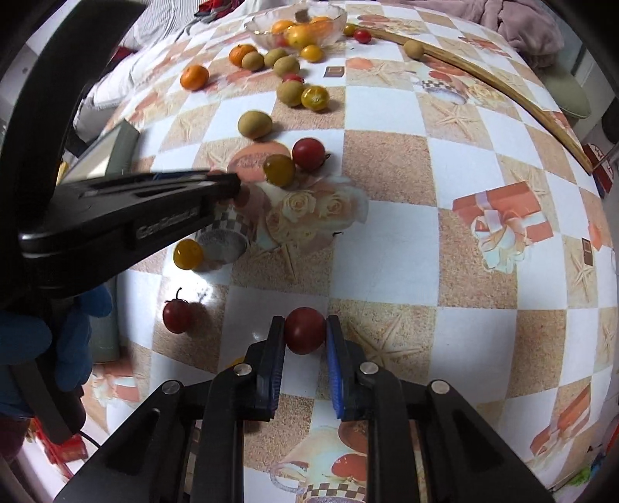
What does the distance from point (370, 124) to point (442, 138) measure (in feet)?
0.20

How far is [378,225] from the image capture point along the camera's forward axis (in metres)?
0.14

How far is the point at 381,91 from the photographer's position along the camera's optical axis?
0.543 feet

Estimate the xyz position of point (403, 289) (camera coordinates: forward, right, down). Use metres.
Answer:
(0.129, 0.058, 0.015)

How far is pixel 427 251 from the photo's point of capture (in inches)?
5.14

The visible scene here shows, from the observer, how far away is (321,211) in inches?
5.87

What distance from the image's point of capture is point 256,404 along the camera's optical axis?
61mm

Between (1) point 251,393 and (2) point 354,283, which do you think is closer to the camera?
(1) point 251,393

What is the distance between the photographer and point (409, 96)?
0.16 meters

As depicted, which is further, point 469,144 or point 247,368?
point 469,144

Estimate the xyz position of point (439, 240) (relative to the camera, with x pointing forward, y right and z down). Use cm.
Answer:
(13.0, 8.4, -1.5)

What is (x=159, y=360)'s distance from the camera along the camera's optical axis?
149mm

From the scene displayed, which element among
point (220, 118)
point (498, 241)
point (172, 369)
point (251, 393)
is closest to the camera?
point (251, 393)

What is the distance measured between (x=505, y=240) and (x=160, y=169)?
11.94 inches

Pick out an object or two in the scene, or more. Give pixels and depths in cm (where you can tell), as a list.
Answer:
- glass bowl (298, 23)
- red cherry tomato (305, 329): 10.4 cm
- checkered tablecloth (387, 240): 13.7 cm

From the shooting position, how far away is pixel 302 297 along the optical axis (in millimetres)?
140

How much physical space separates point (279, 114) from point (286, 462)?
0.873 feet

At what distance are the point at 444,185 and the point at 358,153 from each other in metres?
0.07
